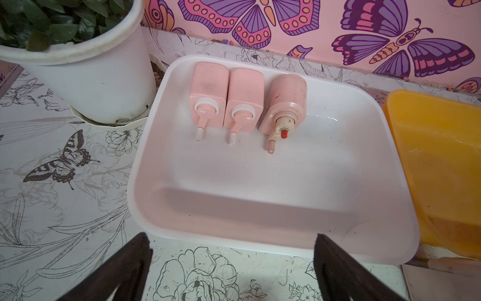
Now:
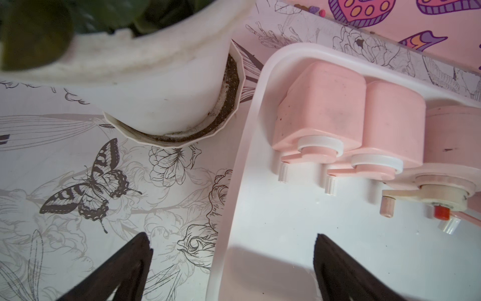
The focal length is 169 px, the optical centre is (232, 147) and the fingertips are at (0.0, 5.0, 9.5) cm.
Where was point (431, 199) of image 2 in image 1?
[278, 127]
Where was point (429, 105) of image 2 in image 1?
[274, 79]
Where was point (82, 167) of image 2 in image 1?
[56, 150]
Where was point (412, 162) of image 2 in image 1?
[257, 106]
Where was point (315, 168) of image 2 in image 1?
[225, 132]
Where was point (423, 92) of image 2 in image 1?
[269, 72]
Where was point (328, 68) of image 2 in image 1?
[205, 64]
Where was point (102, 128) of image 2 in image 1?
[72, 124]
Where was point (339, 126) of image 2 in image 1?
[208, 90]
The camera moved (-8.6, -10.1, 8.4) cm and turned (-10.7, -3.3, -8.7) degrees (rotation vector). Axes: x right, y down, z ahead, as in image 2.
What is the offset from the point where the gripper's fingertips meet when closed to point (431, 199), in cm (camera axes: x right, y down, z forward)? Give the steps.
Same point in image 1: (278, 127)
Lens distortion: small
Without the rotation = (278, 127) rotated by (10.7, 3.3, 8.7) degrees = (296, 102)
Disparity in x = 296 - 431 = -135 px
Pixels from centre = 296 - 232 = 64 px
Depth = (focal length · move right - pixels from centre · move ahead) / disparity = (169 · (-8.6) - 64 · 8.4) / (-135) = (-1453.4 - 537.6) / (-135) = -1991 / (-135) = 14.7 cm
Right of the camera ≈ 17.4 cm
Down from the camera ≈ 4.3 cm
Offset = (right, down, depth) - fingertips = (17.4, 4.3, 14.7) - (0.0, 5.0, 9.5) = (17.4, -0.7, 5.2) cm
Is that point where the fingertips would close? no
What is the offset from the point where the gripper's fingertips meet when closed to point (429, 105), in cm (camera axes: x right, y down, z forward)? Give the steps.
Same point in image 1: (274, 79)
Lens distortion: small
Without the rotation = (274, 79) rotated by (10.7, 3.3, 8.7) degrees = (303, 46)
Disparity in x = 303 - 429 = -126 px
Pixels from centre = 303 - 232 = 71 px
Depth = (focal length · move right - pixels from centre · move ahead) / disparity = (169 · (-8.6) - 71 · 8.4) / (-126) = (-1453.4 - 596.4) / (-126) = -2049.8 / (-126) = 16.3 cm
Right of the camera ≈ 19.2 cm
Down from the camera ≈ -3.8 cm
Offset = (right, down, depth) - fingertips = (19.2, -3.8, 16.3) - (0.0, 5.0, 9.5) = (19.2, -8.8, 6.8) cm
Is that point where the fingertips would close? no
